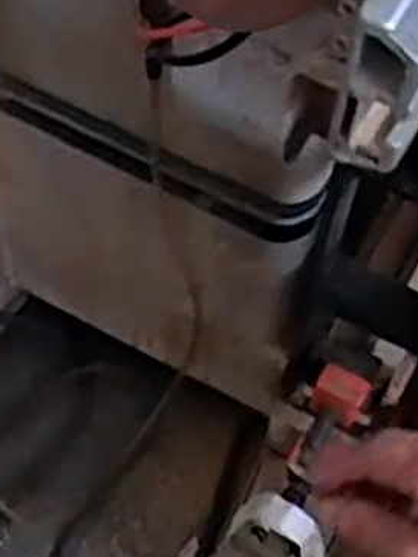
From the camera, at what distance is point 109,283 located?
59.21 inches

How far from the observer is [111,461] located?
1636 mm

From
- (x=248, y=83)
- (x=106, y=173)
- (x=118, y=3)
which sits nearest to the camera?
(x=248, y=83)

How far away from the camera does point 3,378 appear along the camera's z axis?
1.76m

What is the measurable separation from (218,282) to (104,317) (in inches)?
13.91

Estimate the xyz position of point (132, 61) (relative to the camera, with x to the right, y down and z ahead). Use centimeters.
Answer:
(-7.8, -22.0, 103.6)

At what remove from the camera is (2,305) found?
5.748 ft

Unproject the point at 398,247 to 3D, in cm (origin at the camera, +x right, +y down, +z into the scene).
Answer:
(20.3, -3.3, 108.5)

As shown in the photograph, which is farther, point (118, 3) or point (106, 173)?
point (106, 173)

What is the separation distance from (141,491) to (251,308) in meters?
0.43

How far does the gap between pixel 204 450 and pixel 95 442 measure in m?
0.18

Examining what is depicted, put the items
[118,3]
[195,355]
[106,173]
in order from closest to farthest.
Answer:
[118,3] < [106,173] < [195,355]

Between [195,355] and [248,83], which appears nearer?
[248,83]

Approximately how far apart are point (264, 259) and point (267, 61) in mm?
494

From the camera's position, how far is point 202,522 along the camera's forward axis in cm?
157.5

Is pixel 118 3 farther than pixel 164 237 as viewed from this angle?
No

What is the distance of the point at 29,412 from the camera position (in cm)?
177.7

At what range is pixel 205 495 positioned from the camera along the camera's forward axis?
1594mm

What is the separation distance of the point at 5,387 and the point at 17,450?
4.44 inches

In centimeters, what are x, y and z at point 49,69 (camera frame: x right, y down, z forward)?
(-17.7, -23.2, 113.4)

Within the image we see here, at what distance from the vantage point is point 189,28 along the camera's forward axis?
789mm

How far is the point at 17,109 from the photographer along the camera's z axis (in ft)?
4.09

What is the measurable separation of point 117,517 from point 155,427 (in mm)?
156
